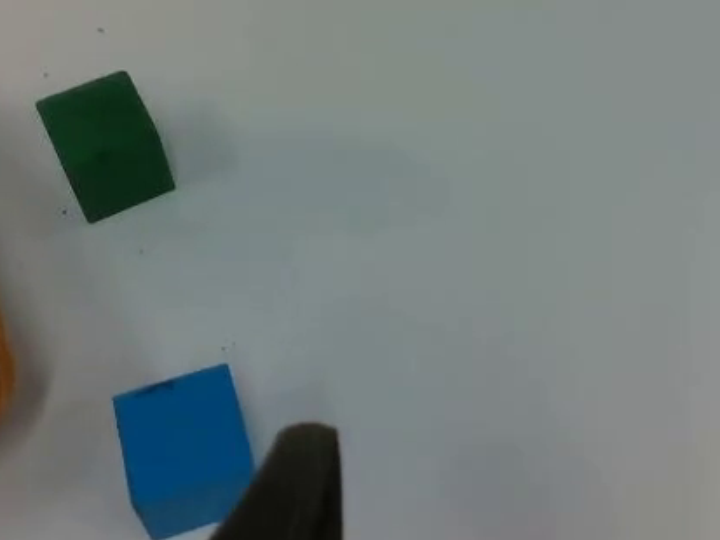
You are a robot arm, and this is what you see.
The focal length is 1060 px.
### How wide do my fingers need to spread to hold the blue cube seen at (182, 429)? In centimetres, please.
4.9 cm

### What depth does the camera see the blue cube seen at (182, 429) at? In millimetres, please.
439 mm or so.

